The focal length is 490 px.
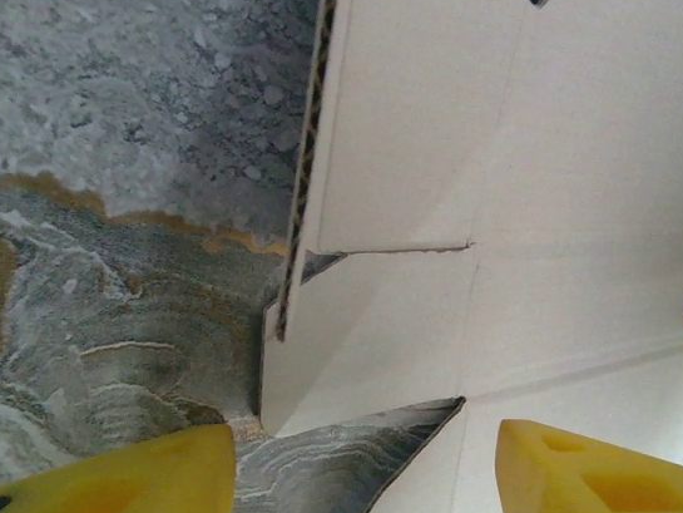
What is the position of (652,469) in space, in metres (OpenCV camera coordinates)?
(0.044, 0.030, 0.067)

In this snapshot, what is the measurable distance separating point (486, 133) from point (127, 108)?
0.07m

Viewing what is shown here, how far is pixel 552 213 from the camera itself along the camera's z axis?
0.12 metres

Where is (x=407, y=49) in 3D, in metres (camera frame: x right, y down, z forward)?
(0.013, -0.040, 0.094)

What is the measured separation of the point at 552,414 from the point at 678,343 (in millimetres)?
69

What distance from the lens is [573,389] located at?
14.6 centimetres

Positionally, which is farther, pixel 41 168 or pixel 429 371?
pixel 429 371

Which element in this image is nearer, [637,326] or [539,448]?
[539,448]

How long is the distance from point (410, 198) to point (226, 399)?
5.4cm

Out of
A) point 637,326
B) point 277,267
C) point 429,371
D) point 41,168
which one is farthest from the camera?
point 637,326

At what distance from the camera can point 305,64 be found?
0.09 metres

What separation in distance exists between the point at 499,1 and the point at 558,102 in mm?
29

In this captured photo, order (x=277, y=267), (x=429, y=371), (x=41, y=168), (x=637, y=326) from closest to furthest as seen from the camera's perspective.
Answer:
(x=41, y=168) < (x=277, y=267) < (x=429, y=371) < (x=637, y=326)

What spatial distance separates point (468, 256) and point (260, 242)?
51 millimetres

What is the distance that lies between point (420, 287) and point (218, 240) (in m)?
0.05

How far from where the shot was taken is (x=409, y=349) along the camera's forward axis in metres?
0.11

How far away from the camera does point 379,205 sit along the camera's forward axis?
99 millimetres

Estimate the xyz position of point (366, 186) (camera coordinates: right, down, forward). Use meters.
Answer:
(0.005, -0.014, 0.096)

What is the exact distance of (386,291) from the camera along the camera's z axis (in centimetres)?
10.5

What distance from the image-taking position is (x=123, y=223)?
77mm

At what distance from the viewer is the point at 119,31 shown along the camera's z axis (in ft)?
0.23

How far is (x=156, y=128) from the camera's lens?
3.00 inches
